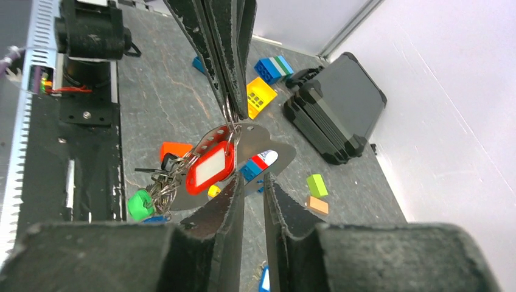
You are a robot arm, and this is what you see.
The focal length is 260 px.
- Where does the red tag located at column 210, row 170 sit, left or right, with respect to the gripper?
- Left, as far as I can tell.
